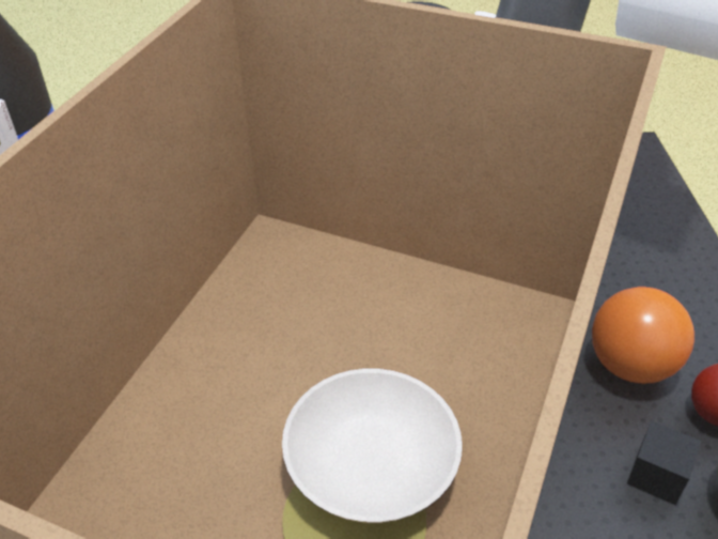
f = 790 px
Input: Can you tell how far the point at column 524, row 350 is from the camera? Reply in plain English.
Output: Estimated at 59.1 centimeters.
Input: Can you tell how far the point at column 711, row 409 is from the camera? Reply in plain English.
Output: Estimated at 52.6 centimeters.
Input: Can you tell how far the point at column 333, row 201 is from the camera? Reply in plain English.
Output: Estimated at 65.8 centimeters.
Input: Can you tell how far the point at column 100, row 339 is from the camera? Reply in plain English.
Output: Estimated at 52.3 centimeters.
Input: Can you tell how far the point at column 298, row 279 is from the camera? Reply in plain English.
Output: Estimated at 64.6 centimeters.
